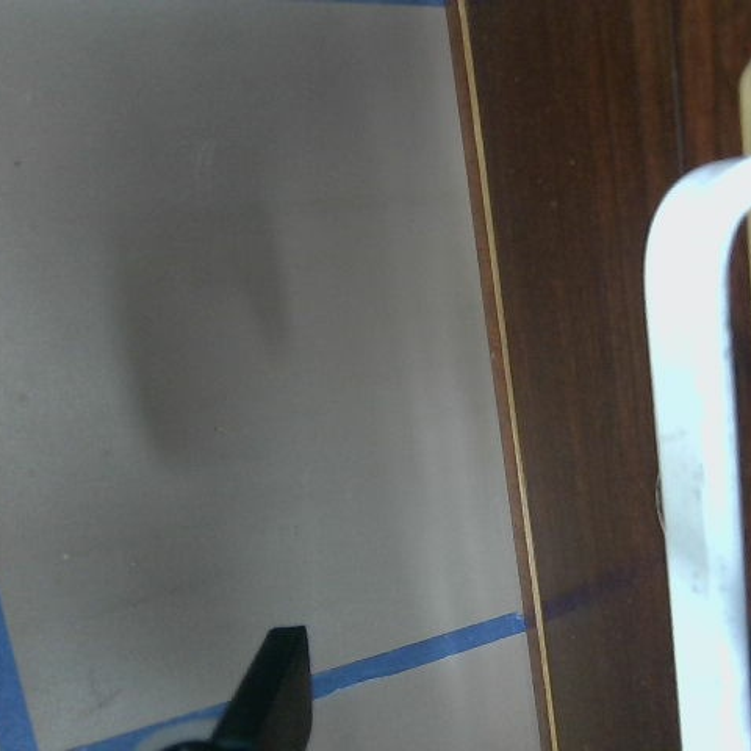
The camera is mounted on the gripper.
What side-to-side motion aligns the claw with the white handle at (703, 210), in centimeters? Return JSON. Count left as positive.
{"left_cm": -2.5}

